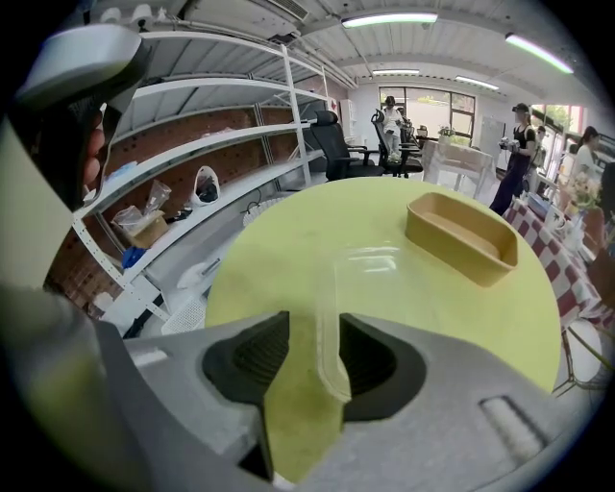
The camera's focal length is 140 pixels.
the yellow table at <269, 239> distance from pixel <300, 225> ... 6 centimeters.
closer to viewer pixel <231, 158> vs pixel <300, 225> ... Pixel <300, 225>.
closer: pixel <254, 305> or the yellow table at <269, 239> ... Pixel <254, 305>.
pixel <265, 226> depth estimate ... 29 centimeters.
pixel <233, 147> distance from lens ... 148 centimeters.
